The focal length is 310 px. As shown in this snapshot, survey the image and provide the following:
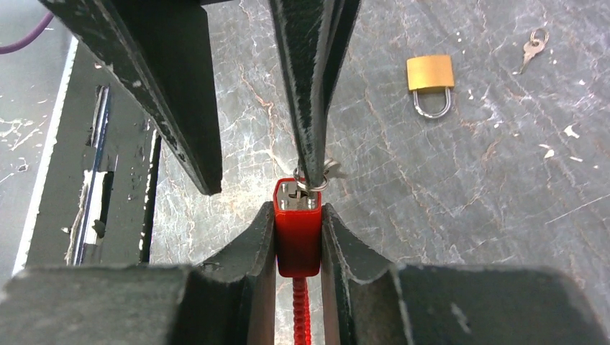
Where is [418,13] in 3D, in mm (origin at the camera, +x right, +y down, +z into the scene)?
(111, -155, 298)

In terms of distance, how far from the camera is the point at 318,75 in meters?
0.088

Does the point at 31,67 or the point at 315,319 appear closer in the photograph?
the point at 315,319

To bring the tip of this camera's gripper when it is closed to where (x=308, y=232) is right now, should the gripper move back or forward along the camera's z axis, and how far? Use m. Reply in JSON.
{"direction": "back", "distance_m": 0.033}

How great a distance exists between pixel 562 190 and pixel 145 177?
0.346 meters

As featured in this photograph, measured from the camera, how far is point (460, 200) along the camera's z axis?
0.237 m

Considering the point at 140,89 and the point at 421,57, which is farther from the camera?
the point at 421,57

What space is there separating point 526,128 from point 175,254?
0.304 metres

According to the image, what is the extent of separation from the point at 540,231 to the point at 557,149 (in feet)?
0.220

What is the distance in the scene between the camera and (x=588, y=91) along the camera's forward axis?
0.246m

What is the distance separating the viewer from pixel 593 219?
21.7 cm

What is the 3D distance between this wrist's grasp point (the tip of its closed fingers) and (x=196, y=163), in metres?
0.056

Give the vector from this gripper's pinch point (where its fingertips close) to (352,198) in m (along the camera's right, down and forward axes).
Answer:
(0.041, 0.003, 0.102)

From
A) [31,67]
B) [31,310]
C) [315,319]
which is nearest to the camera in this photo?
[31,310]

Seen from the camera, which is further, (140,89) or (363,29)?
(363,29)

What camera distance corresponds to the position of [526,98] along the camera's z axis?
0.829 feet

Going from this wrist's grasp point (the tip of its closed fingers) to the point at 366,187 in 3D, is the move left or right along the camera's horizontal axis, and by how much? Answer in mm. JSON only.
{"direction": "right", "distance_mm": 53}

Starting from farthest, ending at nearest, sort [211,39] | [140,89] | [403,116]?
[211,39] > [403,116] > [140,89]

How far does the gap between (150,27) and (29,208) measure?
1.024ft

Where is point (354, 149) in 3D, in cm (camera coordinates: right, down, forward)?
(4.4, -2.0, 26.4)

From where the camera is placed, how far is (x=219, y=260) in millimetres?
80

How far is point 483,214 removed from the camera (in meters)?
0.230

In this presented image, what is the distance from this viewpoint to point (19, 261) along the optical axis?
283 millimetres

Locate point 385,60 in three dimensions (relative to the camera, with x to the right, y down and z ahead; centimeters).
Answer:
(7.6, -10.5, 28.7)

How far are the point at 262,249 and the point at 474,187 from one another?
0.674 ft

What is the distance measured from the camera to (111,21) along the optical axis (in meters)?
0.080
